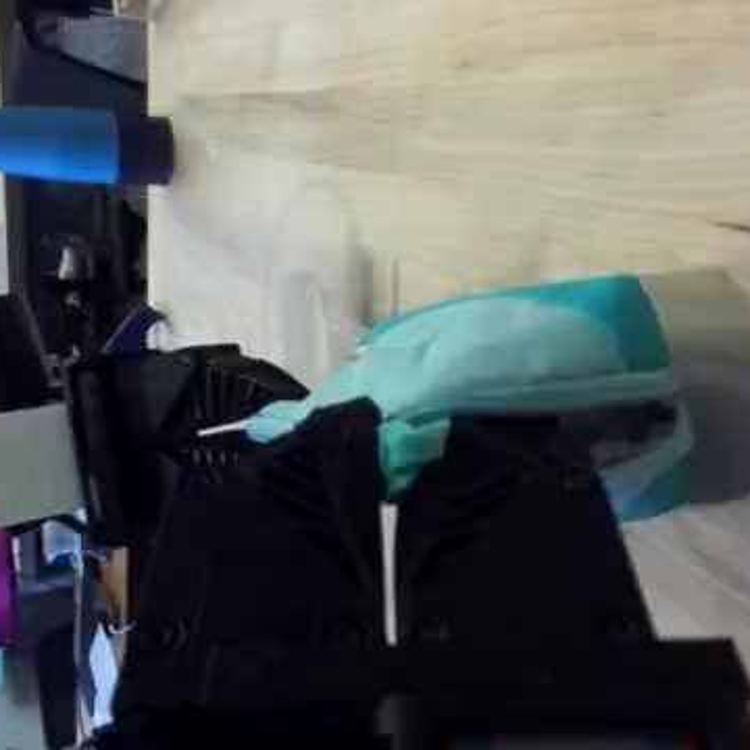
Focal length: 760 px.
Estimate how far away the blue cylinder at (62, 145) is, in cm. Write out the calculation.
Physical size: about 7.4 cm
Opposite edges: (61, 182), (65, 107)
Size in the image = sqrt((65 - 61)^2 + (182 - 107)^2) = 75 px
Distance from the camera = focal length * physical size / size in the image = 760 * 7.4 / 75 = 75.0 cm
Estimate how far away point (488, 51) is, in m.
0.343
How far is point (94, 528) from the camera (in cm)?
38.1
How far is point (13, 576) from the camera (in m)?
1.836
